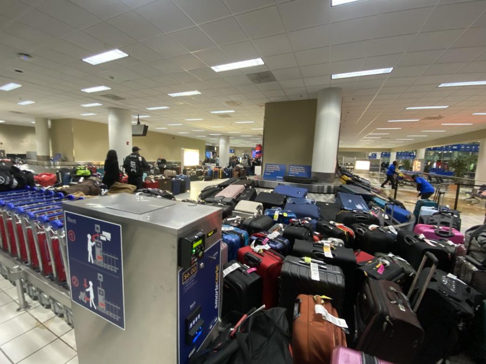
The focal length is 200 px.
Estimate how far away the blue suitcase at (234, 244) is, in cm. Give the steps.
Opposite edges: (228, 224), (228, 261)
True size ≈ 37.5 cm
Size in the image = 261 - 224 = 37 px
Depth = focal length · true size / size in the image = 200 · 37.5 / 37 = 202.7 cm
